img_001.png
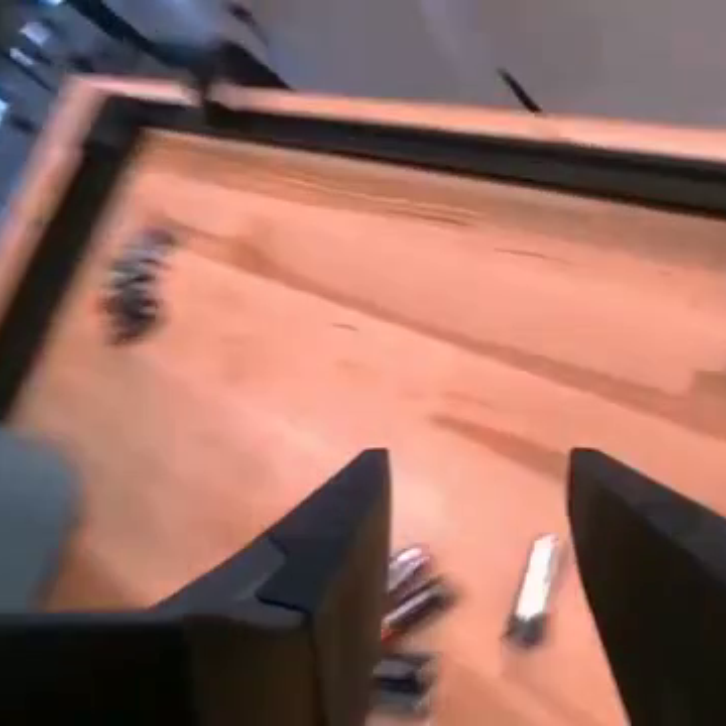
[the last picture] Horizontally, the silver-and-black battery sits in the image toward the right.
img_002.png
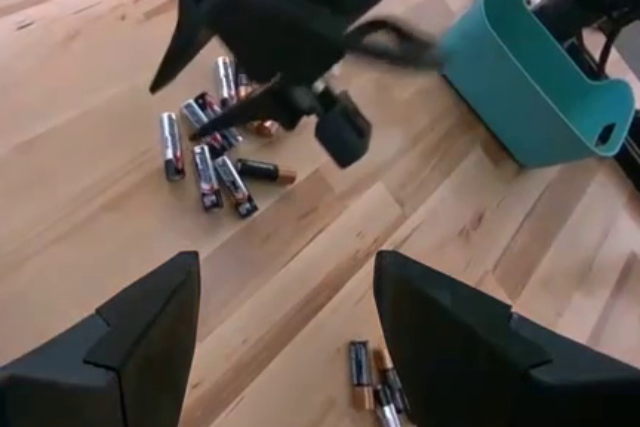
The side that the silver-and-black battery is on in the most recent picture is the left.
